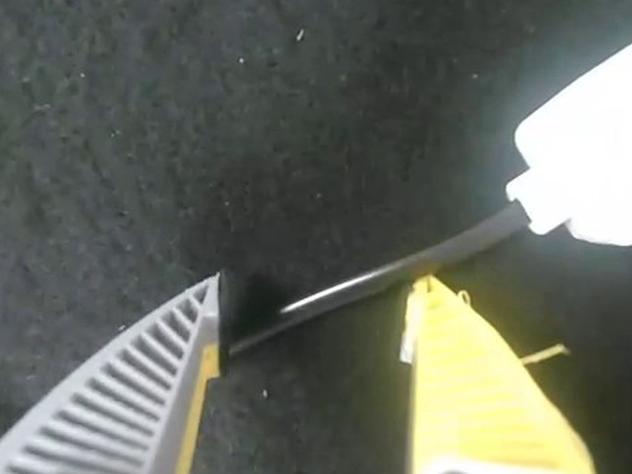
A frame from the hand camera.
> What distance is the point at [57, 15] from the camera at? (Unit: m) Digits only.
0.122
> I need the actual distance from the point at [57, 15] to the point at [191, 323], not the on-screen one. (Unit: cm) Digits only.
7.0
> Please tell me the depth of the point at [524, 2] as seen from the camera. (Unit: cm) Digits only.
12.4
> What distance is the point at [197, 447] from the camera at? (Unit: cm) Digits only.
12.7
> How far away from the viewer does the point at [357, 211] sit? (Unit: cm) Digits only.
12.5
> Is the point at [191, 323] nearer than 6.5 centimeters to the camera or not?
no
